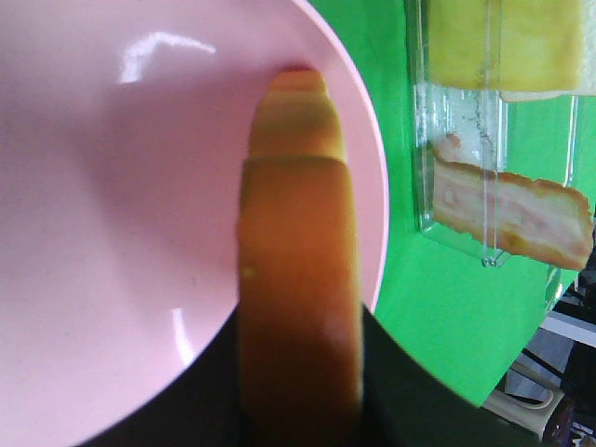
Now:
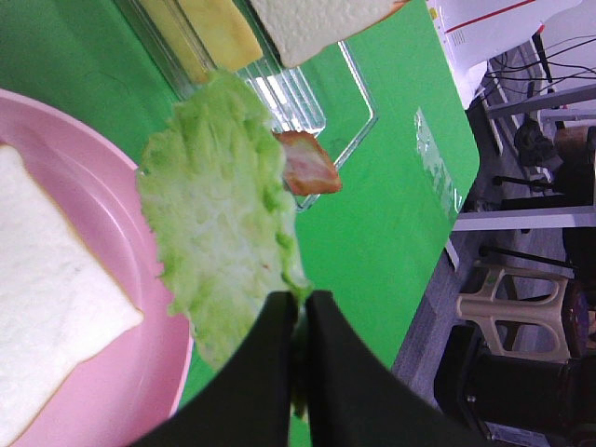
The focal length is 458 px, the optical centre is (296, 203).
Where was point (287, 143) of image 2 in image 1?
[535, 193]
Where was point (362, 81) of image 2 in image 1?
[575, 146]
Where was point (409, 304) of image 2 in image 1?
[487, 386]
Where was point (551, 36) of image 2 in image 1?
out of view
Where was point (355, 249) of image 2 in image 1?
[472, 312]
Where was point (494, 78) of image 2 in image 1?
hidden
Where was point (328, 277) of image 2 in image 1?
[442, 334]
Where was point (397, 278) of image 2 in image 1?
[489, 356]
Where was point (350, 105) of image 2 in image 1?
[540, 164]
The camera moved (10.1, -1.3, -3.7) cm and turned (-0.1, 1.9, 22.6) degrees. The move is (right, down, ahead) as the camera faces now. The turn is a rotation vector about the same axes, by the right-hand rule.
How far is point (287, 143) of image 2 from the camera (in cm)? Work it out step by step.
Match in image 1: (535, 193)
Lens distortion: small
Without the rotation = (535, 193) rotated by (0.1, -1.9, -22.6) degrees = (495, 106)
Parallax in x = 495 − 287 = 208 px
Pixels from centre = 495 − 296 = 199 px
Depth = (focal length × move right − pixels from centre × move ahead) / parallax = (458 × 10.1 − 199 × (-3.7)) / 208 = (4625.8 − (-736.3)) / 208 = 5362.1 / 208 = 25.8 cm
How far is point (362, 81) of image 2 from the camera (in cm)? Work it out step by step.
Match in image 1: (575, 146)
Lens distortion: small
Without the rotation = (575, 146) rotated by (0.1, -1.9, -22.6) degrees = (513, 48)
Parallax in x = 513 − 362 = 151 px
Pixels from centre = 513 − 296 = 217 px
Depth = (focal length × move right − pixels from centre × move ahead) / parallax = (458 × 10.1 − 217 × (-3.7)) / 151 = (4625.8 − (-802.9)) / 151 = 5428.7 / 151 = 36.0 cm
